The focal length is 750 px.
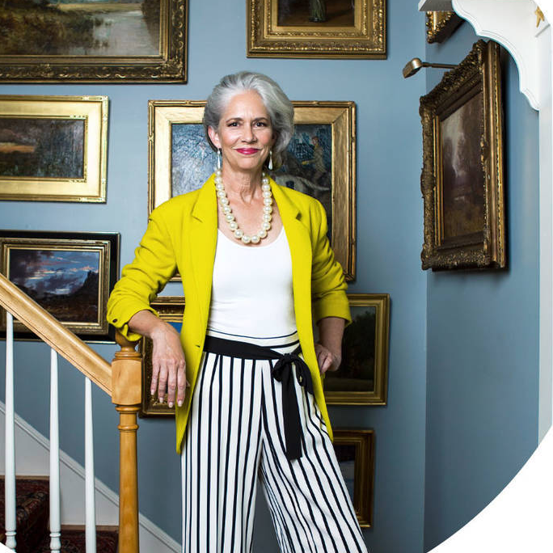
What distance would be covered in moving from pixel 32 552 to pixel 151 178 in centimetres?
137

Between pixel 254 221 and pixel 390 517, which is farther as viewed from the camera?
pixel 390 517

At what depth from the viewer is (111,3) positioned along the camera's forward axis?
277cm

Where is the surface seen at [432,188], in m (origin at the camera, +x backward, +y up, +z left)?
(-2.59, 0.30, -0.53)

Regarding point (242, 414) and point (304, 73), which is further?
point (304, 73)

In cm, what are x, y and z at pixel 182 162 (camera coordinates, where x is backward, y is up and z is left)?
(-284, 44, 36)

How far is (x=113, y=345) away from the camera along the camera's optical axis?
291 cm

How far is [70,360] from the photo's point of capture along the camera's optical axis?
1806 millimetres

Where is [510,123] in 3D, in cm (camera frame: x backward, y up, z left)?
(-200, 40, -61)

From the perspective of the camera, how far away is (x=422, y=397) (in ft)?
9.73

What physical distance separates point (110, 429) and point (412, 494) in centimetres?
119

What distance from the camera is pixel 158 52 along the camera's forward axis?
280cm

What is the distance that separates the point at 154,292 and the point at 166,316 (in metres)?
1.11

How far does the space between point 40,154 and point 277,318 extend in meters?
1.54

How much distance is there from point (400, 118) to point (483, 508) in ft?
4.63

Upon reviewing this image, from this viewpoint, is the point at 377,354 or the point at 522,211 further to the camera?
the point at 377,354

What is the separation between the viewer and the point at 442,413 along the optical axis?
2.74 m

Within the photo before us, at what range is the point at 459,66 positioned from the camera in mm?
2187

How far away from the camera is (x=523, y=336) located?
1.99m

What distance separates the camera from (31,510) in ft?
8.12

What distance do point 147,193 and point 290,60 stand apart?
754 millimetres
